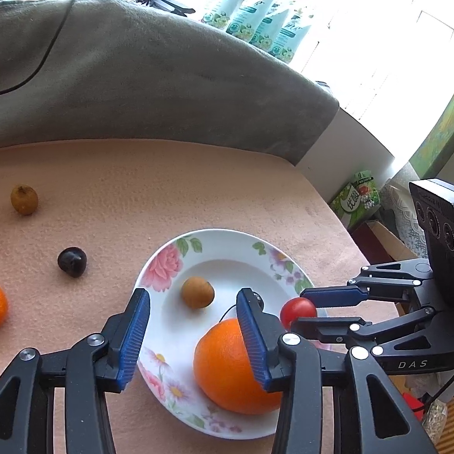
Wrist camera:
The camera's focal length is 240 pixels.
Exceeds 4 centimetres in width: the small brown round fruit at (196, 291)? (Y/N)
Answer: N
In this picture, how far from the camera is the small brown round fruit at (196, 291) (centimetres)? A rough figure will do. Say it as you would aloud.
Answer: Eighteen centimetres
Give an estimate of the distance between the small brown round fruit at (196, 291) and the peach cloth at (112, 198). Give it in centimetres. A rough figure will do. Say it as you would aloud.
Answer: Thirteen centimetres
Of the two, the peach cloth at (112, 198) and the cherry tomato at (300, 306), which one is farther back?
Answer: The peach cloth
